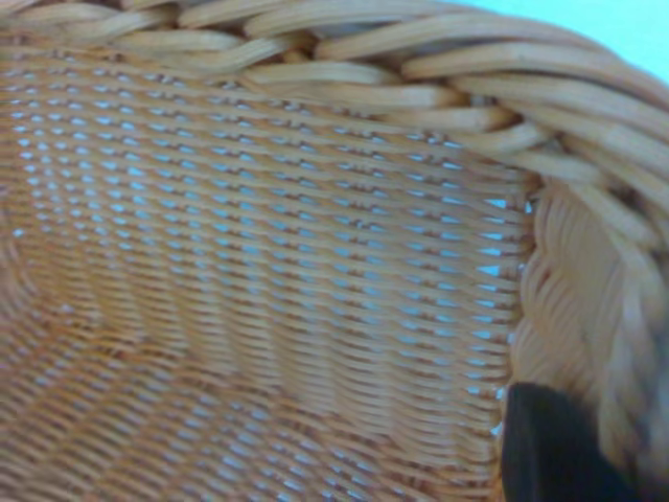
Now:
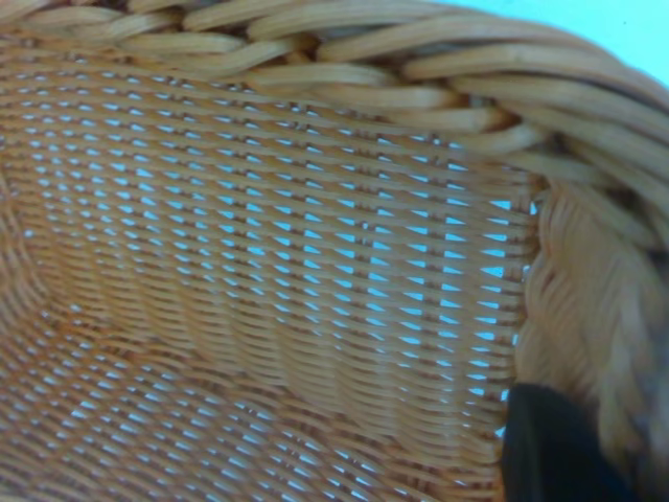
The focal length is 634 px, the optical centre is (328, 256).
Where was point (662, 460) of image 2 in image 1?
on the gripper
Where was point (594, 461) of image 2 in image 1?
on the gripper
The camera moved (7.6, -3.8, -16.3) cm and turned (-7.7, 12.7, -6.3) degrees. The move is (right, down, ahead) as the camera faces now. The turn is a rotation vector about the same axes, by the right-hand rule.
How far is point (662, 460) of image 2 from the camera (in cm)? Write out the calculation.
In image 1: it moves with the camera, so can't triangulate
Depth ≈ 10.6 cm
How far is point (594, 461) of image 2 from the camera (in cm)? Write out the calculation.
In image 1: it moves with the camera, so can't triangulate
Depth ≈ 9.5 cm
